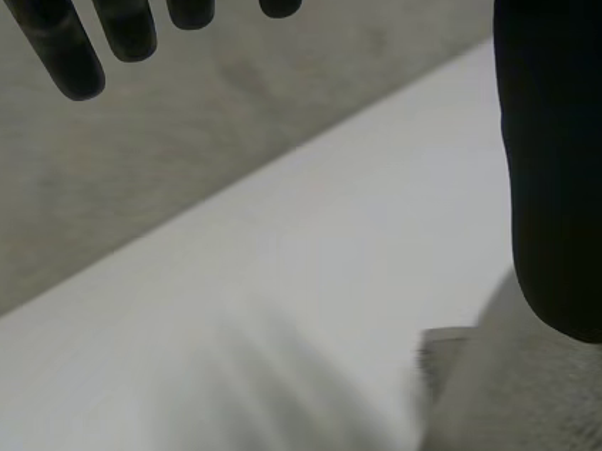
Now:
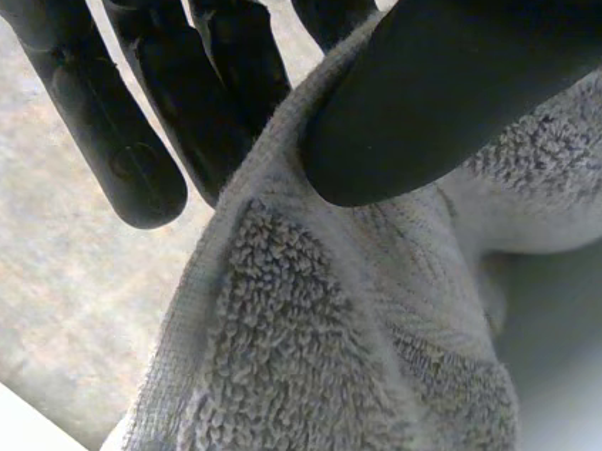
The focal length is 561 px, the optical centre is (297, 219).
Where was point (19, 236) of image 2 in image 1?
out of view
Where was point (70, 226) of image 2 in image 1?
out of view
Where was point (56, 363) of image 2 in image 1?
out of view
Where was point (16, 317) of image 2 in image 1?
out of view
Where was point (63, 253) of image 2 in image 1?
out of view
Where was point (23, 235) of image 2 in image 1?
out of view
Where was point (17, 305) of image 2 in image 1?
out of view
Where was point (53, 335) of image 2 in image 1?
out of view
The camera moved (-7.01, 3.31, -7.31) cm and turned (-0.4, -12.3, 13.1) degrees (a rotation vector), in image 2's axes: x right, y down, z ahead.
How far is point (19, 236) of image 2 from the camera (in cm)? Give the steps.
In image 1: out of view, so can't triangulate
Depth ≈ 63.1 cm
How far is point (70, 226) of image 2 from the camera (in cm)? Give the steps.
In image 1: out of view, so can't triangulate
Depth ≈ 64.4 cm
